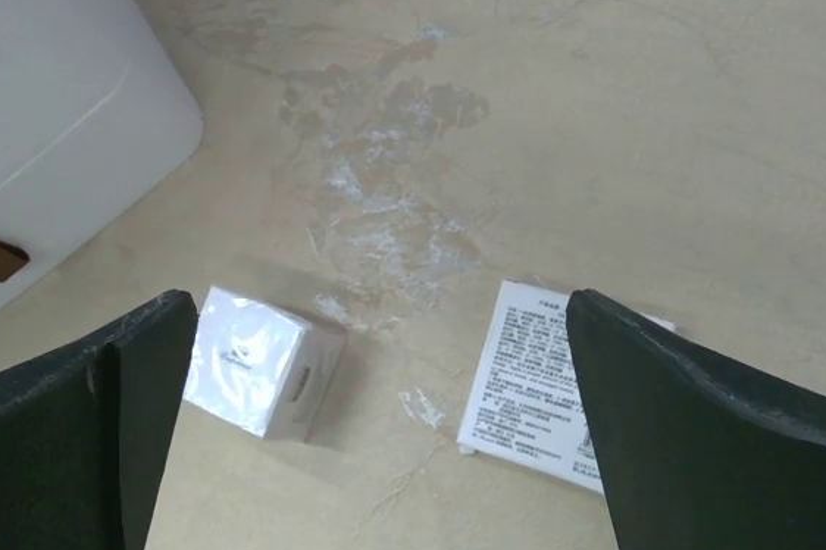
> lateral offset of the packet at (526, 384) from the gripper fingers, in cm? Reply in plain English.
The lateral shift required before the jaws line up with the packet at (526, 384) is 6.4 centimeters right.
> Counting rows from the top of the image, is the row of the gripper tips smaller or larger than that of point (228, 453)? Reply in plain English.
The row number is smaller for the gripper tips.
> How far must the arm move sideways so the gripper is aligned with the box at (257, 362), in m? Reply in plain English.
The left/right displacement of the box at (257, 362) relative to the tool tip is 0.056 meters left.
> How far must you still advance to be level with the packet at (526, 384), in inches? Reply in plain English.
The axial distance from the jaws to the packet at (526, 384) is 1.8 inches.
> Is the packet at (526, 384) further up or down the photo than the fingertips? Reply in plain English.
The packet at (526, 384) is further down in the photo.
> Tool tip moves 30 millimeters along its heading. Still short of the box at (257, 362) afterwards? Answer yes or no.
yes
